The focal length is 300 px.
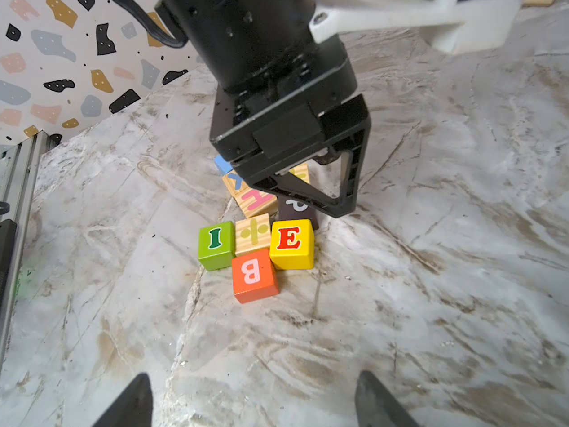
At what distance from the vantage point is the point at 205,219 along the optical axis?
10.81 inches

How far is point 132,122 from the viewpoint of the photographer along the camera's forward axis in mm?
419

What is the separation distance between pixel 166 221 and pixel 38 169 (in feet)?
0.952

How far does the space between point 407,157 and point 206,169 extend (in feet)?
0.632

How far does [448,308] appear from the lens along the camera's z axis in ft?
0.618

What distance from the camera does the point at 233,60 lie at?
0.130 metres

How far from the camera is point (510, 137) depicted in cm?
25.0

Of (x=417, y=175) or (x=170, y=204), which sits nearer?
(x=417, y=175)

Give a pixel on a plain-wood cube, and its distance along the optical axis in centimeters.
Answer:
(253, 233), 23.3 centimeters

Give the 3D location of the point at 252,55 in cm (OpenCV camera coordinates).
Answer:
(-1.4, -6.3, 12.8)

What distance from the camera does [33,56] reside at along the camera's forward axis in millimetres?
425

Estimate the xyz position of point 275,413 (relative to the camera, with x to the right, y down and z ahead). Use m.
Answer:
(-0.006, 0.108, 0.173)

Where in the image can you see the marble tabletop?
(482, 274)

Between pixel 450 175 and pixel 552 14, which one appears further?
pixel 552 14

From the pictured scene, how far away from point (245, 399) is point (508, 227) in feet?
0.639

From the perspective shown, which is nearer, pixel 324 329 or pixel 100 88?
pixel 324 329

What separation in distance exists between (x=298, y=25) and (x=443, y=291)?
16.3 cm

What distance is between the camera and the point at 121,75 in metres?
0.495

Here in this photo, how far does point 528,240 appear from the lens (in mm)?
202
